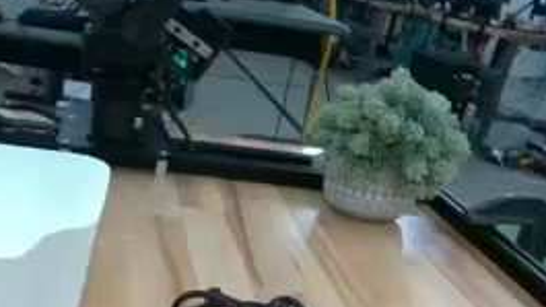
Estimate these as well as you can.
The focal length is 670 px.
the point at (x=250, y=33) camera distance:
126.4 centimeters
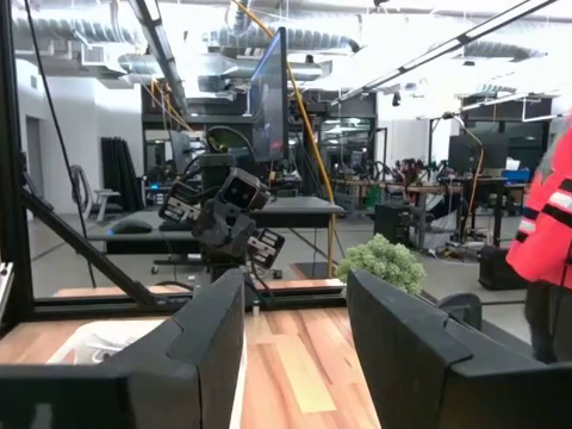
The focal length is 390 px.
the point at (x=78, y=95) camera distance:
493.8 centimeters
